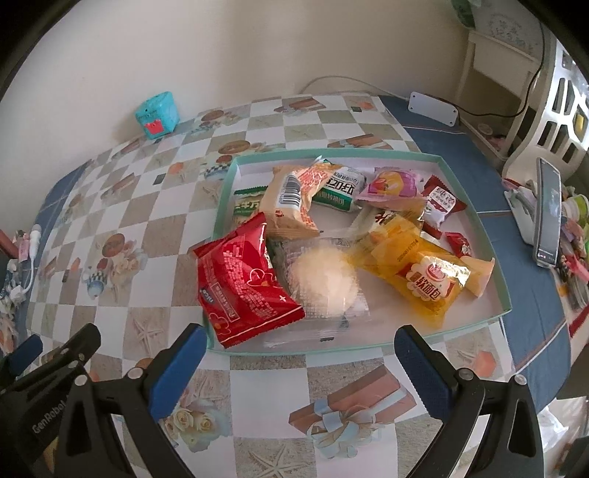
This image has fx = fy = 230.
Question: Give the depth of the spot at column 232, row 296 relative to the camera. Give it in cm.
Answer: 13.8

Question: farther from camera: the spot at column 473, row 275 or the spot at column 183, row 242?
Answer: spot at column 183, row 242

Question: Check whether the spot at column 443, row 234 lies at a greater depth than the spot at column 304, row 220. Reply YES or NO.
Answer: YES

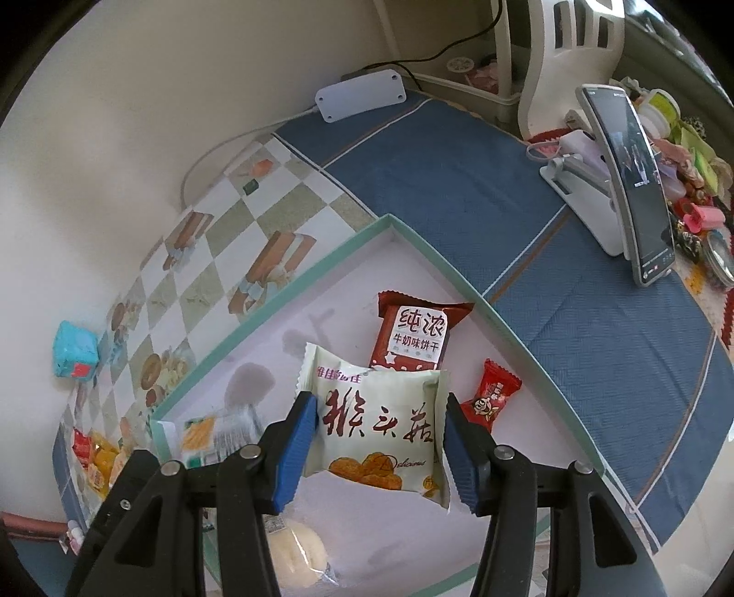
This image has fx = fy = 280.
Question: Give the depth of the spot at column 539, row 159 relative to the camera. Give it in cm.
Answer: 21.5

Question: farther from camera: the spot at column 490, row 145 or the spot at column 437, row 456?
Answer: spot at column 490, row 145

Question: Check whether the spot at column 186, row 274 lies at a greater depth than the spot at column 314, row 555. Reply YES or NO.
Answer: YES

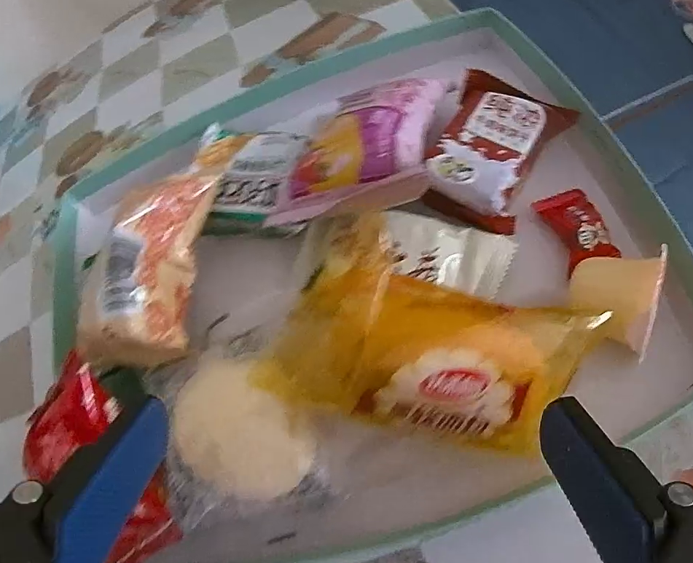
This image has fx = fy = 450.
Question: Give the depth of the spot at column 272, row 466 relative to the camera. Give it in cm.
Answer: 14.4

Question: farther from camera: the spot at column 395, row 441 or the spot at column 479, row 41?
Answer: spot at column 479, row 41

Question: Check whether the spot at column 393, row 142 lies at a greater depth than the spot at column 95, row 222. Reply YES or NO.
Answer: NO

